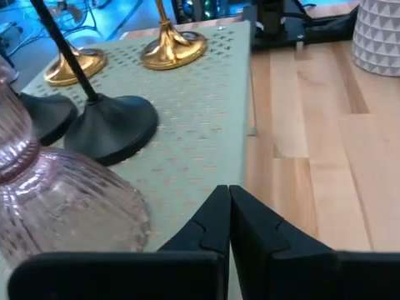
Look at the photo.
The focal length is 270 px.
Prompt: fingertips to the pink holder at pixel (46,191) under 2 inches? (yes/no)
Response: No

